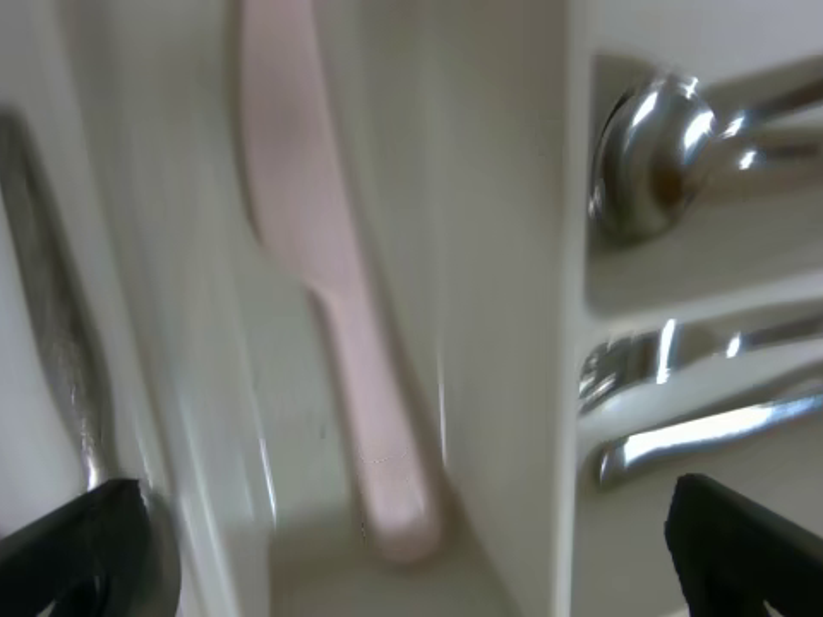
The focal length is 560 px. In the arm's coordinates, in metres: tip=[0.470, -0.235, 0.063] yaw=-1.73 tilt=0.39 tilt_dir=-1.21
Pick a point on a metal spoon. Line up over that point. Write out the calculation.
Metal spoon: at (678, 127)
Where the gripper would land: (331, 375)
Error right in the picture ~ 0.092 m
Error up in the picture ~ 0.068 m
Picture right, in the arm's axes = (cos(yaw), sin(yaw)) = (cos(-1.73), sin(-1.73)) = (-0.159, -0.987)
Picture up, in the arm's axes = (-sin(yaw), cos(yaw)) = (0.987, -0.159)
Move = error right * picture right + error up * picture up = 0.092 * (-0.159, -0.987) + 0.068 * (0.987, -0.159) = (0.052, -0.102) m
Target = tip + move = (0.470, -0.235) + (0.052, -0.102) = (0.522, -0.337) m
Length of the move = sqrt(0.052**2 + (-0.102)**2) = 0.114 m
Lined up before moving (within 0.02 m)? 0.114 >= 0.02, so no
